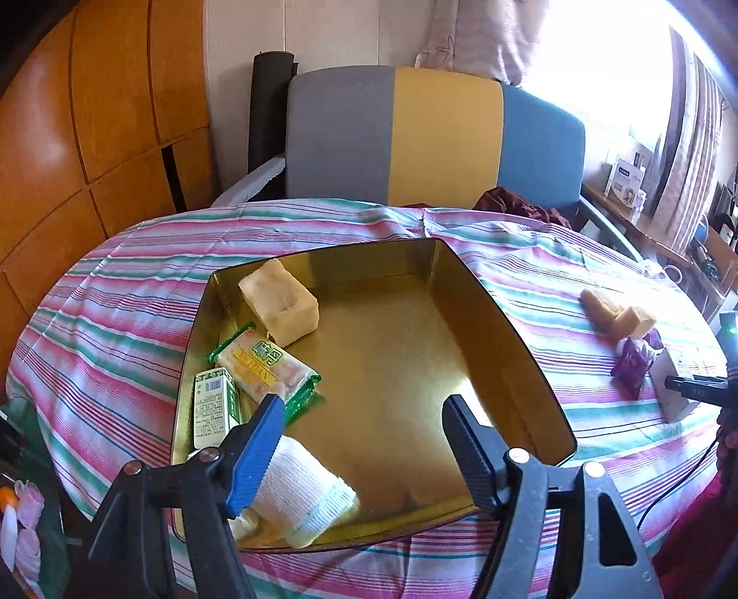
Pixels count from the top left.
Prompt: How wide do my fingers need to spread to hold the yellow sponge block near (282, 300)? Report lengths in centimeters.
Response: Just about 5.4 cm.

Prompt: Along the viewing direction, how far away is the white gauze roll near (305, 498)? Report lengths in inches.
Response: The white gauze roll near (305, 498) sits about 5.3 in away.

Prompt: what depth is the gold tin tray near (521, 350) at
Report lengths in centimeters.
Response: It's roughly 20.7 cm from the lens.

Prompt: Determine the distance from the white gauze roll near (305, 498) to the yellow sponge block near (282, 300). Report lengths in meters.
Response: Straight line: 0.179 m.

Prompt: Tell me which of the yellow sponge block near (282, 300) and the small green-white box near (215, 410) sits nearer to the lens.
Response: That would be the small green-white box.

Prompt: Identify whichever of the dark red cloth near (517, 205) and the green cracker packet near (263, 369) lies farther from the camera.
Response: The dark red cloth, it's more distant.

